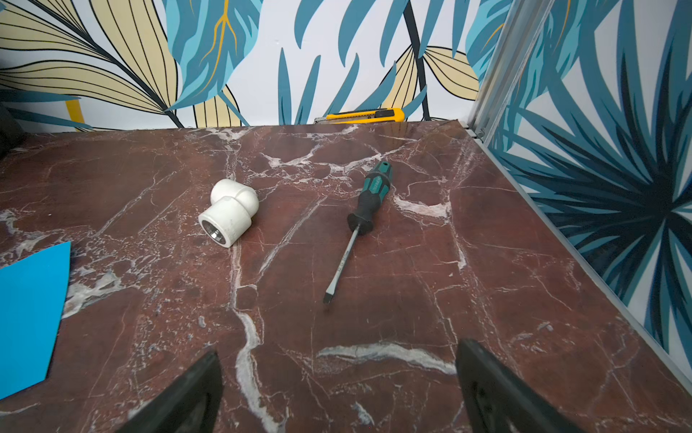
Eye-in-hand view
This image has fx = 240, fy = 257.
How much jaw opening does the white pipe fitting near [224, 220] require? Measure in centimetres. 4 cm
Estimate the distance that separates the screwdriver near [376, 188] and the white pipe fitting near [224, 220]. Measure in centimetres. 15 cm
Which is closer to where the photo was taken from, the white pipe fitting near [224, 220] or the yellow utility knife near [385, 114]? the white pipe fitting
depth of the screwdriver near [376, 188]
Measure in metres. 0.26 m
